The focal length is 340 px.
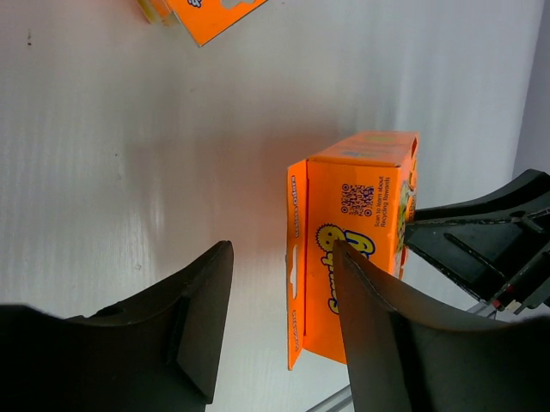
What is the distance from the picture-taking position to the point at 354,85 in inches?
11.17

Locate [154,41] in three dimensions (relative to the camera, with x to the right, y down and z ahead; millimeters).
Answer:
(-65, -86, 173)

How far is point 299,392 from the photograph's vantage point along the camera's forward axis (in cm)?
30.0

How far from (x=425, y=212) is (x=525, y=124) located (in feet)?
1.80

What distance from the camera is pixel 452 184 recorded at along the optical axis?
45.1cm

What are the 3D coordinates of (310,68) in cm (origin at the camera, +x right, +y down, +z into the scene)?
(2.3, -10.3, 24.8)

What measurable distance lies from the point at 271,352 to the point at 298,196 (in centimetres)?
15.8

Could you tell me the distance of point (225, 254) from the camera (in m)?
0.13

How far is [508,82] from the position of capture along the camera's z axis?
1.774ft

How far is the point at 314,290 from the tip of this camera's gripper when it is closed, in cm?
4.5

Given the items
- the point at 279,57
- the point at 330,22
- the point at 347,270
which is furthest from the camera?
the point at 330,22

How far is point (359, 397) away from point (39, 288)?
5.89 inches

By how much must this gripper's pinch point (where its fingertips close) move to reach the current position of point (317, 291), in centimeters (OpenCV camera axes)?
(2.0, 2.7, 3.2)

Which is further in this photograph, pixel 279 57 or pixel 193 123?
pixel 279 57

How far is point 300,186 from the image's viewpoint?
0.17 metres

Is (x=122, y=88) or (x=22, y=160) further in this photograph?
(x=122, y=88)

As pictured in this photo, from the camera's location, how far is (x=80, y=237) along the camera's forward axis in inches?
6.47

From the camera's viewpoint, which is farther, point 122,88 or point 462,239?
point 462,239

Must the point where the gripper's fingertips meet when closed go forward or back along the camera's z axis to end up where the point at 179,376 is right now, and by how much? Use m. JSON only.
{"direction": "back", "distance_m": 0.073}

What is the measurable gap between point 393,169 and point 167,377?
124 millimetres

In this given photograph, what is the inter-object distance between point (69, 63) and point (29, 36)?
16 millimetres

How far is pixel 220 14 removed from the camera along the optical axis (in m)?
0.14

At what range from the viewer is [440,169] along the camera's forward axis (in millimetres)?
419

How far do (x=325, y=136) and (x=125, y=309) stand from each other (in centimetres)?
22.2

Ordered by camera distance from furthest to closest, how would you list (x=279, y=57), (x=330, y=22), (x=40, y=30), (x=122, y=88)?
(x=330, y=22) → (x=279, y=57) → (x=122, y=88) → (x=40, y=30)

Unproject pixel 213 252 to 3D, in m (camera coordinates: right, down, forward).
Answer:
(-0.025, 0.017, 0.126)

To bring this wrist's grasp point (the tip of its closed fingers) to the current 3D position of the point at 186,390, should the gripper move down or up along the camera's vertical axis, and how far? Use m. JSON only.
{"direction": "down", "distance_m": 0.026}
